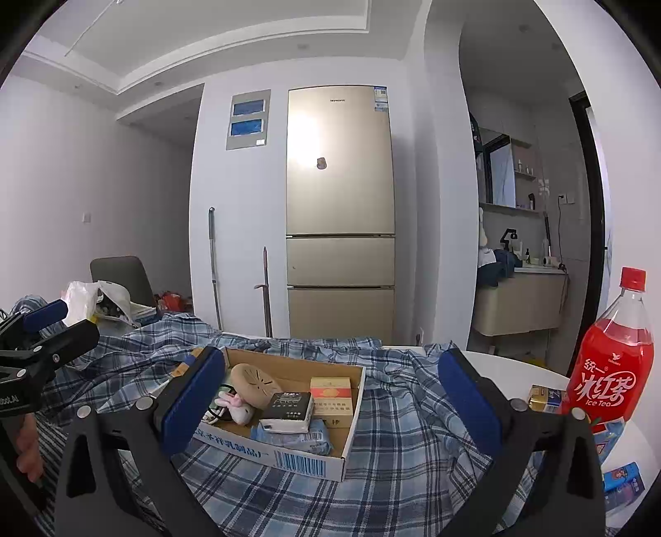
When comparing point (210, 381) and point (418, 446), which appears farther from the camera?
point (418, 446)

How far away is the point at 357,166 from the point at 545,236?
172.3 cm

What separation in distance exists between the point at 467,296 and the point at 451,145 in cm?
84.3

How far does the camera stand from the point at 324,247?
1.205 metres

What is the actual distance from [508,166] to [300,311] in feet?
6.298

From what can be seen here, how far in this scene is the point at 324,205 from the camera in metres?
1.175

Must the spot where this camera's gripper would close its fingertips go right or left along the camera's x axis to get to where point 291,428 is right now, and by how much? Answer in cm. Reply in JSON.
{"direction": "left", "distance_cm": 3.9}

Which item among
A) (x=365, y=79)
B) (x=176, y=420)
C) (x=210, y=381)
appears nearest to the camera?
(x=176, y=420)

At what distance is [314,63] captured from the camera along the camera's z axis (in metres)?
1.501

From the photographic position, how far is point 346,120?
3.609 ft

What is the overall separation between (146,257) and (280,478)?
323.4 centimetres

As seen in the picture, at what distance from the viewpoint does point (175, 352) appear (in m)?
0.386

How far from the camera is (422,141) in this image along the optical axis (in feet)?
4.556

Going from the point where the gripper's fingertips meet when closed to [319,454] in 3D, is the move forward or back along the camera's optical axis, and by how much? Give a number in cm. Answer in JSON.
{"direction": "forward", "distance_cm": 8.7}

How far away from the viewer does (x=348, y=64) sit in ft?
4.885

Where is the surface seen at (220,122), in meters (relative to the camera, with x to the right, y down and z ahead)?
(-0.872, -1.228, 1.623)

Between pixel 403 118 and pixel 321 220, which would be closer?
pixel 321 220

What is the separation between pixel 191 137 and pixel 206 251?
2.210 m

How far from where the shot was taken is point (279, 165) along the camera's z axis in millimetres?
1647

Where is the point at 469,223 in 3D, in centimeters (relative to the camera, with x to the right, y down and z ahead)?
(75.3, -28.3, 120.0)

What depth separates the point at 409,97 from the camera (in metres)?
1.505

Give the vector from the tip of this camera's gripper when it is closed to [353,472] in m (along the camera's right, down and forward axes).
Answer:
(0.022, 0.159, 0.067)

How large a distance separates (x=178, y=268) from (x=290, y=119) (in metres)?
2.873

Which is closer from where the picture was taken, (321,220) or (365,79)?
(321,220)

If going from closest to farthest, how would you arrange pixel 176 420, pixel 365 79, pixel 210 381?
pixel 176 420, pixel 210 381, pixel 365 79

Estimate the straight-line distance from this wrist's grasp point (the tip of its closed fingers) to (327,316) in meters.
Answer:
1.135

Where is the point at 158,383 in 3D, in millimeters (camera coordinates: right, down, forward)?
(-279, 176, 318)
